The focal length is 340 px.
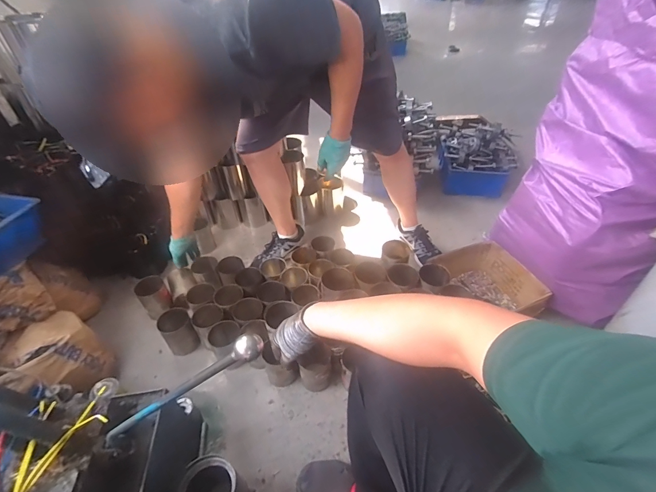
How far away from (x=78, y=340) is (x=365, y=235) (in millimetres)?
1035

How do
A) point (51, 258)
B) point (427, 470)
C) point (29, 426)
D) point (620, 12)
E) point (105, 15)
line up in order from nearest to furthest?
point (427, 470) → point (29, 426) → point (105, 15) → point (620, 12) → point (51, 258)

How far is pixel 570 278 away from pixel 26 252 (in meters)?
1.576

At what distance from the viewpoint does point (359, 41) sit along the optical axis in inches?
29.15

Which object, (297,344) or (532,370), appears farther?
(297,344)

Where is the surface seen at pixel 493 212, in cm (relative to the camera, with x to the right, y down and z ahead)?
(77.2, -15.9, 152.7)

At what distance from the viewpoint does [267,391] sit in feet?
3.216

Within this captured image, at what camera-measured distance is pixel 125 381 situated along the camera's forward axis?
993 millimetres

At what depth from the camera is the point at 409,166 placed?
118.2cm

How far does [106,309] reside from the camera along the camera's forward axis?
49.33 inches

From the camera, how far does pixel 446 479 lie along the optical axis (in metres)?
0.454

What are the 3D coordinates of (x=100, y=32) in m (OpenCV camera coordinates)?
(-0.417, -0.394, 0.636)

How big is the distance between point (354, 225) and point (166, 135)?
87.7 cm

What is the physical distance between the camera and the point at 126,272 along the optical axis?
1.276 m

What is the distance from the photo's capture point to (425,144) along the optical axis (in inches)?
62.17

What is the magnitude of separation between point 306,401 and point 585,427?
83.4 centimetres

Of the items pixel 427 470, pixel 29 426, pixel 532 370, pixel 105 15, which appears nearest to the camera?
pixel 532 370

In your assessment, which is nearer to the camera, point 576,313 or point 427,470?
point 427,470

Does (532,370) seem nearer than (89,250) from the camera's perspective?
Yes

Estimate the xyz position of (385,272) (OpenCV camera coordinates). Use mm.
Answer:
(170, 78, 974)

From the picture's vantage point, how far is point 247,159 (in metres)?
1.107

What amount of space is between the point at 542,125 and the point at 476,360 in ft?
2.997

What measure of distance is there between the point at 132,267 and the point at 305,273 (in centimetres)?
65.5
